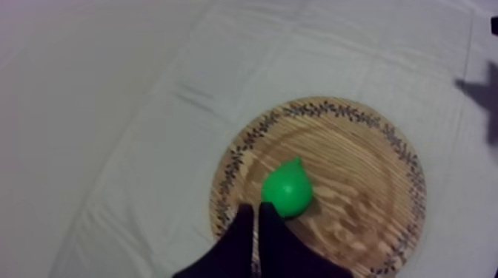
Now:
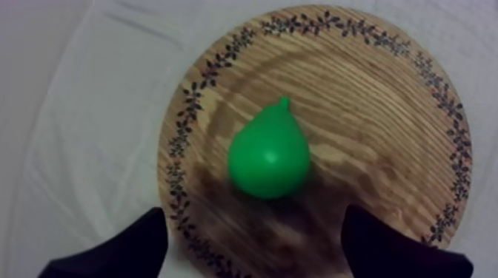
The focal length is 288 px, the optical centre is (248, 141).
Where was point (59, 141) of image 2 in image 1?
[126, 181]
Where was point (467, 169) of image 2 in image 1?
[423, 198]
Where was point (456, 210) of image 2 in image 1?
[416, 226]
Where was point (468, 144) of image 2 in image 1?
[422, 181]
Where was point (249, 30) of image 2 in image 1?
[275, 113]
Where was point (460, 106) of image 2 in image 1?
[415, 156]
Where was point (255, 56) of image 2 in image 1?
[278, 130]
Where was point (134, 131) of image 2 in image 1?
[192, 177]
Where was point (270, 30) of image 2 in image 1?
[289, 113]
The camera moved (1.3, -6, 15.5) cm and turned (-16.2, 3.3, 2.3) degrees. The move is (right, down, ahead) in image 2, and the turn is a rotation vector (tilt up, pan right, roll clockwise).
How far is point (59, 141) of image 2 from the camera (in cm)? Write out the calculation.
Same point in image 1: (126, 181)
Lens distortion: too large to triangulate
Depth by eye ≈ 37.0 cm
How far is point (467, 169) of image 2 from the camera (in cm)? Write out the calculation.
Same point in image 1: (423, 198)
Lens distortion: too large to triangulate
Depth by eye ≈ 23.3 cm
